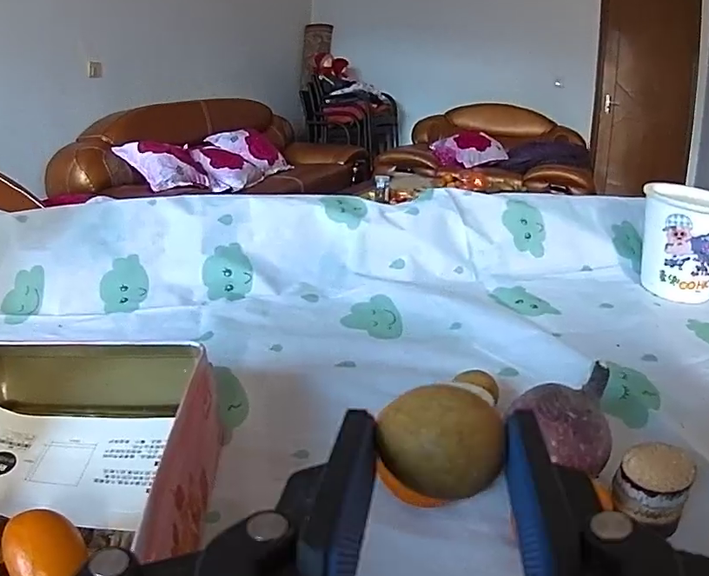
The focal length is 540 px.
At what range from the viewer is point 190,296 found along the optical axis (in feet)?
1.38

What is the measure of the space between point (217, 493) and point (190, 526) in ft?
0.13

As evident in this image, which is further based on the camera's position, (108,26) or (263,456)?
(108,26)

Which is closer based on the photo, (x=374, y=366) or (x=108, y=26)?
(x=374, y=366)

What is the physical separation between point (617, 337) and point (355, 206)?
0.849ft

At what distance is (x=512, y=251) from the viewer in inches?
19.05

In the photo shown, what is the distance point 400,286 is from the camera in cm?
42.5

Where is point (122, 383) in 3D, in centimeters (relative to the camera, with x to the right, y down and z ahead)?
(-12.5, 4.9, 26.0)

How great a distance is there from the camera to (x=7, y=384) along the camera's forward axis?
0.26 metres

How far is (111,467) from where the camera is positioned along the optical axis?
22.7 centimetres

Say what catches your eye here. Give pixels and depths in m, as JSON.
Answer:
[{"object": "purple fruit", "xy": [563, 424], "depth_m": 0.198}, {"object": "yellow-green round fruit", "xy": [441, 450], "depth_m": 0.105}, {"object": "pink tin box", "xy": [20, 480], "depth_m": 0.210}]

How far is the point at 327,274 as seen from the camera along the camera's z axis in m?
0.46

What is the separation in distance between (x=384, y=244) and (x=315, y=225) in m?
0.06

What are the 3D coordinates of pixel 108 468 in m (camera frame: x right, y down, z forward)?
(-0.122, 0.085, 0.227)

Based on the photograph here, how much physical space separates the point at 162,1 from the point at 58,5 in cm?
83.0

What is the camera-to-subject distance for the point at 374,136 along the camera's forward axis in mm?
4175

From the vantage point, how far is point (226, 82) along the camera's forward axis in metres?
3.63

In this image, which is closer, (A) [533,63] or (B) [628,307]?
(B) [628,307]
